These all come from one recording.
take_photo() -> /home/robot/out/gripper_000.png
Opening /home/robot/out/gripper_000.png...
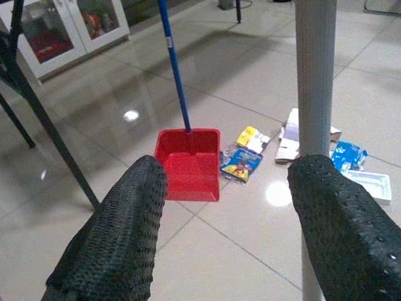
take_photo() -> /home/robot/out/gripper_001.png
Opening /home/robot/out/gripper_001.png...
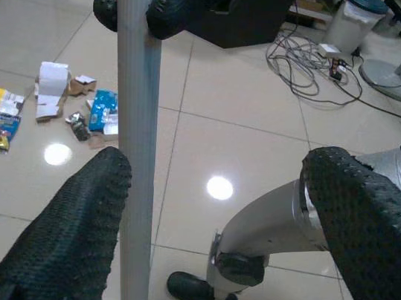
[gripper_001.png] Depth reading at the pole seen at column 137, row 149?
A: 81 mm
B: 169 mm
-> B: 169 mm
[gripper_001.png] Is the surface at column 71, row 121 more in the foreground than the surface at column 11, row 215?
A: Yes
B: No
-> B: No
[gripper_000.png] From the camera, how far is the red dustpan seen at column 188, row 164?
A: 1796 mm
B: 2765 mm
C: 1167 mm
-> C: 1167 mm
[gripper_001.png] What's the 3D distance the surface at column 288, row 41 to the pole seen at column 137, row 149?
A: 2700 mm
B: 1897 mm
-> B: 1897 mm
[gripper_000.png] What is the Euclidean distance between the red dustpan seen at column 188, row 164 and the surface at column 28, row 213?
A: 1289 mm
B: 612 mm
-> B: 612 mm
